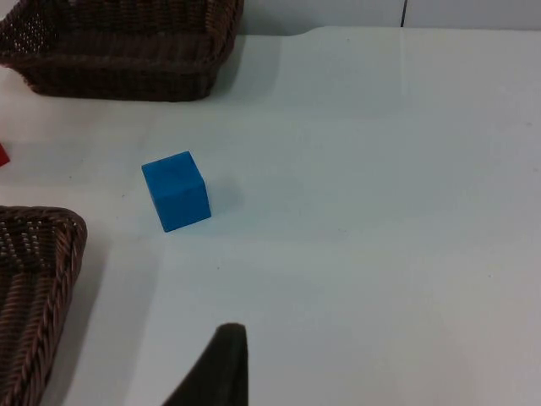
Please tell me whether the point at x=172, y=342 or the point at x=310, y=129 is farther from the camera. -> the point at x=310, y=129
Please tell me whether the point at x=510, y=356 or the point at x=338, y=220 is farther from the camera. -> the point at x=338, y=220
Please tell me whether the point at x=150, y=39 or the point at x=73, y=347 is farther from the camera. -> the point at x=150, y=39
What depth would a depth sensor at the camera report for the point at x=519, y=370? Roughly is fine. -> 399 mm
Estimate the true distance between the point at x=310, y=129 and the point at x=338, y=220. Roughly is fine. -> 139 mm
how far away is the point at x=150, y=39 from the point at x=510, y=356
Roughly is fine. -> 583 mm
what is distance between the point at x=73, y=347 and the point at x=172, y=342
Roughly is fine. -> 82 mm
